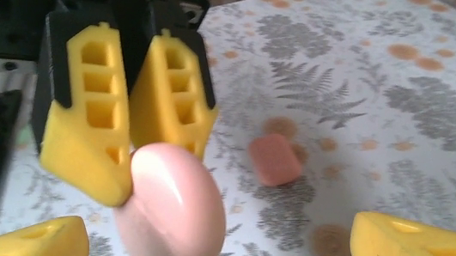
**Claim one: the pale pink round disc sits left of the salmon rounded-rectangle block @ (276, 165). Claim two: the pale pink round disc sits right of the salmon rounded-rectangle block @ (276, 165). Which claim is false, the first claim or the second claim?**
The second claim

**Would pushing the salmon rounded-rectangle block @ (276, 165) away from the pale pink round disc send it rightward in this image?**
Yes

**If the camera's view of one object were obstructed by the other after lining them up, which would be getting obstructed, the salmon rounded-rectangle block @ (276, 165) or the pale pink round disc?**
The salmon rounded-rectangle block

